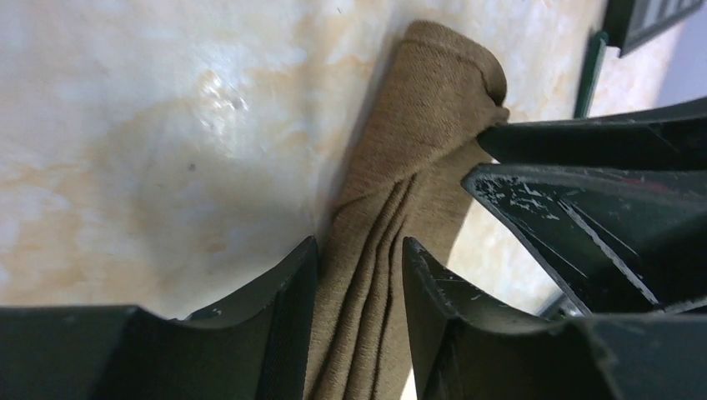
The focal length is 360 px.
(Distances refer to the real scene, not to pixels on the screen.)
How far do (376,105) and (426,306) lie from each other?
0.091 m

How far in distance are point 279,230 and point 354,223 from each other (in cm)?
3.1

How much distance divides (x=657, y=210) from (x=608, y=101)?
1.122ft

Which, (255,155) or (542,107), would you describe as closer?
(255,155)

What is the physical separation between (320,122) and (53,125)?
0.078 metres

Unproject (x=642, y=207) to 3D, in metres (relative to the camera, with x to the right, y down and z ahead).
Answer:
(0.095, 0.002, 0.120)

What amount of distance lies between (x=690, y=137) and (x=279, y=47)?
0.154 metres

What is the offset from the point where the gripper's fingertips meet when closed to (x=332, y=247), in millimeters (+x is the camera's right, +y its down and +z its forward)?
(-11, 1, 3)

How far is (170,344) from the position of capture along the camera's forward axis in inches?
1.52

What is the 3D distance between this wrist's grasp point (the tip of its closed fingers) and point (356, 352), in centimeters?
5.3

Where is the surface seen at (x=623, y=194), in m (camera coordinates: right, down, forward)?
(0.089, -0.002, 0.120)

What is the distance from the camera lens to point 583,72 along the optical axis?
309 mm

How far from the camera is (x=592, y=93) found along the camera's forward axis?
31.7 centimetres

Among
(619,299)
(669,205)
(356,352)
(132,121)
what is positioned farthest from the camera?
(356,352)

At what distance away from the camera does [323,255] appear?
0.507 ft

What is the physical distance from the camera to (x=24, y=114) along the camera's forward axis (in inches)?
3.13

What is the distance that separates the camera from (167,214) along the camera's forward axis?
10.8 cm

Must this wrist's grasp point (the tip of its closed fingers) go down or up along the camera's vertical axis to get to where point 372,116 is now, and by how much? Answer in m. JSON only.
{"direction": "up", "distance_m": 0.054}

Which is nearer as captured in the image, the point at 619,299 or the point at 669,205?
the point at 669,205

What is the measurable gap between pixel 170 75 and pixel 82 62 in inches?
0.76

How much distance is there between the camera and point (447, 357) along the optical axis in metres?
0.068

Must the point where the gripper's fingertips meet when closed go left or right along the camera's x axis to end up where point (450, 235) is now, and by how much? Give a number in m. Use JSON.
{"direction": "right", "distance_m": 0.049}

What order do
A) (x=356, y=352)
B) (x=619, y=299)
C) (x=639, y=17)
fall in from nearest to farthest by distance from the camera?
(x=619, y=299) < (x=356, y=352) < (x=639, y=17)

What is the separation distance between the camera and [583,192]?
12.8 cm

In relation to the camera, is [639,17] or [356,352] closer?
[356,352]

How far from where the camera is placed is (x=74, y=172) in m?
0.089

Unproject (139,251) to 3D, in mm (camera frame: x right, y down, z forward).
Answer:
(-65, 15, 105)
